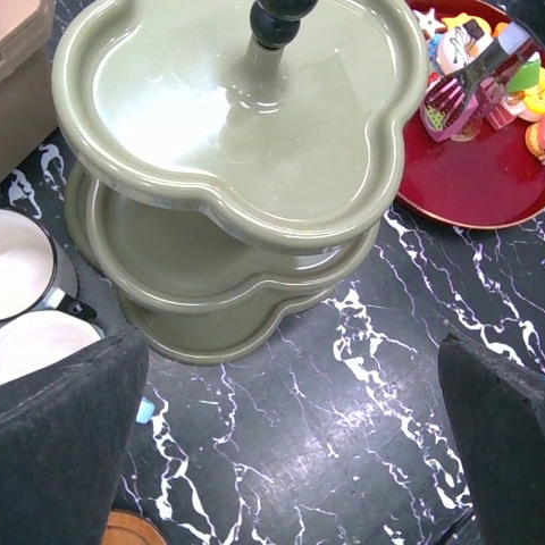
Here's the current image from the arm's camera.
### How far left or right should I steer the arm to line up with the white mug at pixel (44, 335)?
0.173m to the left.

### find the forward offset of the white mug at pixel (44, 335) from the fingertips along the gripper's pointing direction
0.102m.

